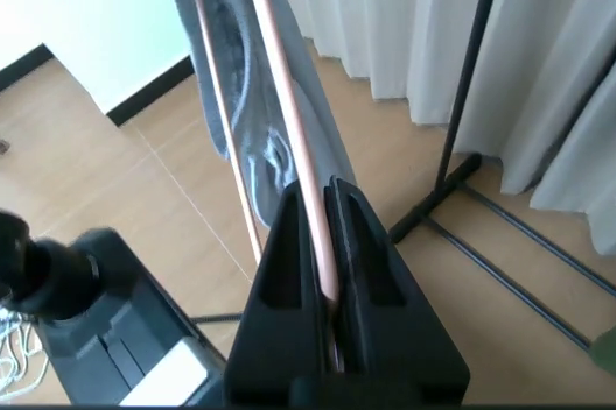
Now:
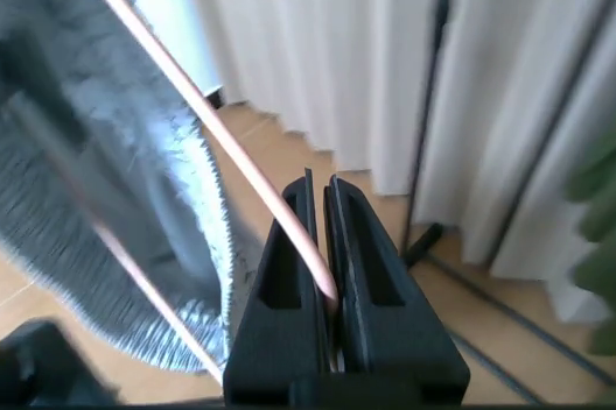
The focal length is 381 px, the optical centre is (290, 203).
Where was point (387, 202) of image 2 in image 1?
[425, 130]
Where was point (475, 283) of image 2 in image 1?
[512, 213]
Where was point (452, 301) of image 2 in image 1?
[486, 230]
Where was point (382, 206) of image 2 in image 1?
[419, 135]
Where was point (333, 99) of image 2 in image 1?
[374, 18]
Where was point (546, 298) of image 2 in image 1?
[586, 231]
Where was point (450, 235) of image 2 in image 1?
[490, 167]
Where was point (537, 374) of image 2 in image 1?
[566, 302]
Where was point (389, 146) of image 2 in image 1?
[432, 70]
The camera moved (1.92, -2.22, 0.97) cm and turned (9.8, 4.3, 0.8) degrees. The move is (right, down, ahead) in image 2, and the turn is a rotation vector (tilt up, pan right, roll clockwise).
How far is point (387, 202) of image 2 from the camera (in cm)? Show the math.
Match in image 1: (425, 130)
Lens distortion: small
Without the rotation = (425, 130) rotated by (-9.8, -4.3, -0.8) degrees = (391, 195)
Parallax in y = 195 - 202 = -7 px, too small to triangulate
Depth ~ 127.6 cm
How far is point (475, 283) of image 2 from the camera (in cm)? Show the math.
Match in image 1: (512, 213)
Lens distortion: small
Without the rotation = (512, 213) rotated by (-9.8, -4.3, -0.8) degrees = (479, 275)
Parallax in y = 275 - 283 = -8 px, too small to triangulate
Depth ~ 104.8 cm
